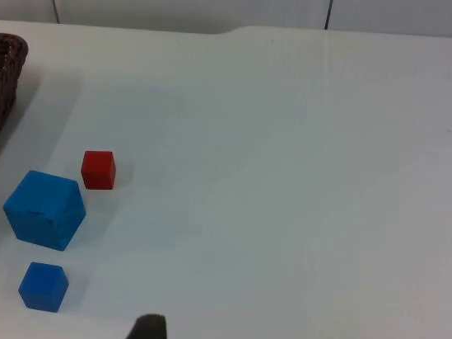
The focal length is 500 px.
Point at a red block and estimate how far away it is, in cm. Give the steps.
Location: (99, 169)
Endpoints: (98, 151), (98, 189)
Apparent size = 189 - 151 = 38 px
Actual size ≈ 4.0 cm
Distance = focal length × actual size / apparent size = 500 × 4.0 / 38 = 52.6 cm
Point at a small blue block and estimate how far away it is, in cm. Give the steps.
Location: (43, 285)
Endpoints: (34, 308), (53, 264)
Apparent size = √((53 - 34)² + (308 - 264)²) = 48 px
Actual size ≈ 4.1 cm
Distance = focal length × actual size / apparent size = 500 × 4.1 / 48 = 42.7 cm
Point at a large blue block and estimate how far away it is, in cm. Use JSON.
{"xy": [45, 210], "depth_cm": 45.4}
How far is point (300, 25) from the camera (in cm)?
75.7
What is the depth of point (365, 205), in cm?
52.7
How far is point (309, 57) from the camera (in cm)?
71.0
